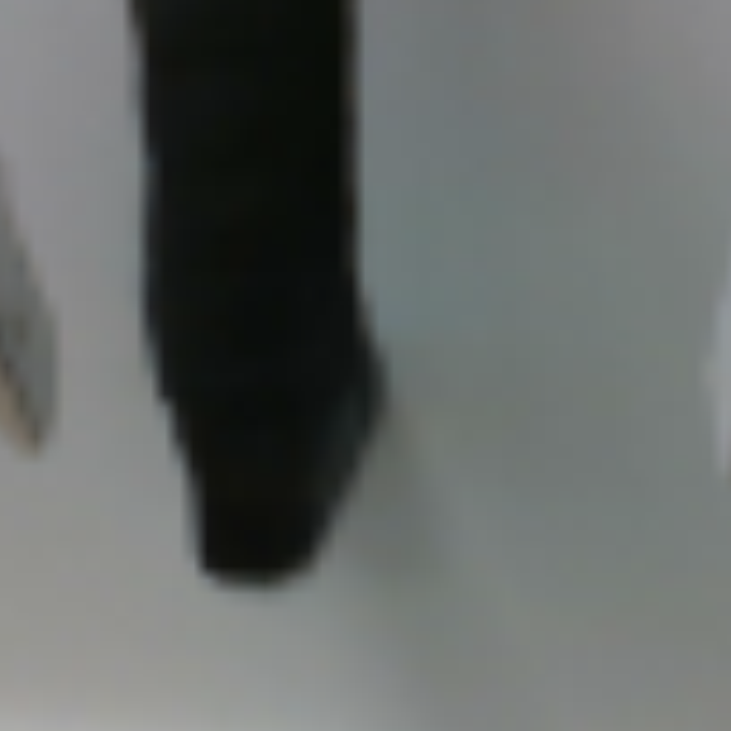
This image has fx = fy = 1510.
Which is closer: the spot at pixel 580,78, the spot at pixel 537,580?
Answer: The spot at pixel 580,78.
The spot at pixel 494,107 is how far from the camera?
Answer: Around 250 millimeters.
What distance is the spot at pixel 451,250 from the camera at?
Answer: Around 264 millimeters.
What's the depth to the spot at pixel 480,623?
Answer: Around 296 millimeters.
What distance is the spot at pixel 666,566 from the camera at?
Answer: Around 283 millimeters.
How far away from the viewer does the spot at pixel 379,121 sit?
Answer: Around 253 millimeters.
